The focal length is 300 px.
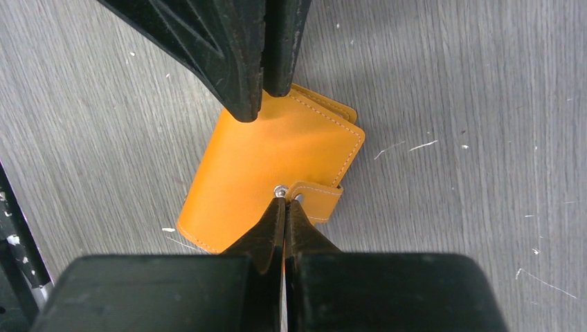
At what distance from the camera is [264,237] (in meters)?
0.09

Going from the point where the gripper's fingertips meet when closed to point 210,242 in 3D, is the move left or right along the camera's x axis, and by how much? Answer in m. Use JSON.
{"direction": "left", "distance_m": 0.042}

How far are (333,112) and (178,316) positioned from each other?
0.15m

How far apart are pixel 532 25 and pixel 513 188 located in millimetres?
93

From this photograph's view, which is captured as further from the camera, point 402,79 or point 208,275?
point 402,79

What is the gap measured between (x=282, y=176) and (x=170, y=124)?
7.9 cm

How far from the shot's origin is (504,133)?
17.6cm

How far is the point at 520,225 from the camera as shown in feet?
0.62

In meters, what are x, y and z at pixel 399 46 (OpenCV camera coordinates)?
(0.061, -0.069, 0.167)

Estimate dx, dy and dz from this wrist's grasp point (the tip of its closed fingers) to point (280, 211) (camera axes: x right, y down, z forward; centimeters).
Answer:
(-0.1, -0.1, -2.7)

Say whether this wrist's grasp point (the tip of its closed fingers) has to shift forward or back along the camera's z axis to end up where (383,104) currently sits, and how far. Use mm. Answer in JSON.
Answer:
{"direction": "forward", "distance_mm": 26}

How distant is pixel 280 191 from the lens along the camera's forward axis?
16.2 centimetres

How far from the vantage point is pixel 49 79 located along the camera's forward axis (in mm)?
179

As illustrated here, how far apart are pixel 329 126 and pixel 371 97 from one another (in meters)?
0.04

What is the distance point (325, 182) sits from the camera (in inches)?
6.39

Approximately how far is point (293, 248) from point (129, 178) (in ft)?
0.49

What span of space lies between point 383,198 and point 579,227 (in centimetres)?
12.5

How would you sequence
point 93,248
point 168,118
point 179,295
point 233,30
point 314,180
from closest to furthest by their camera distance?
point 179,295
point 233,30
point 314,180
point 168,118
point 93,248

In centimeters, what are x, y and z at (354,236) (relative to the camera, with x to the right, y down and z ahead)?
(4.2, 4.4, 19.5)

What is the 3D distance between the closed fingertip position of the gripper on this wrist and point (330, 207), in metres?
0.03

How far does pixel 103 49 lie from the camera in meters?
0.17

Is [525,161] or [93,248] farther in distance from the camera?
[93,248]

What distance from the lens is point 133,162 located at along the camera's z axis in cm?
18.9

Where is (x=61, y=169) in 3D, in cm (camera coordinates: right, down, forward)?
(-14.8, 0.0, 19.2)

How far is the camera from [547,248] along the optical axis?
19.1 cm

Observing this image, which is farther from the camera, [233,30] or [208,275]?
[233,30]

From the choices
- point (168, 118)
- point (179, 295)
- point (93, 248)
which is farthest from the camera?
point (93, 248)
